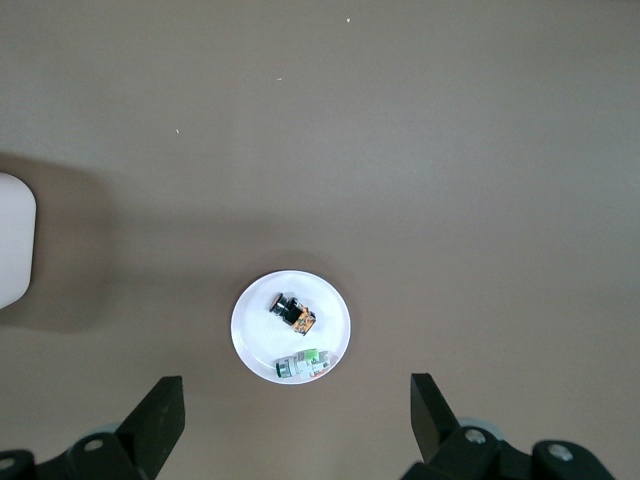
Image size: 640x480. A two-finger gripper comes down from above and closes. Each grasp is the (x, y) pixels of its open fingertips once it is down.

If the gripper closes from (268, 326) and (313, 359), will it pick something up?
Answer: No

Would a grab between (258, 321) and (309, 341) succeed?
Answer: No

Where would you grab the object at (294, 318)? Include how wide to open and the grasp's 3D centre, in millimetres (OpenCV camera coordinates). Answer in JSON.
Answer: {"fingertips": [[269, 295], [313, 331]], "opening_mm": 90, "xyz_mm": [-48, 112, 603]}

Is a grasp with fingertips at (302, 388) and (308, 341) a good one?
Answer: Yes

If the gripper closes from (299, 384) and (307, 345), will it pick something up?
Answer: Yes

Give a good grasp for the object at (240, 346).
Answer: [[334, 329], [355, 331]]

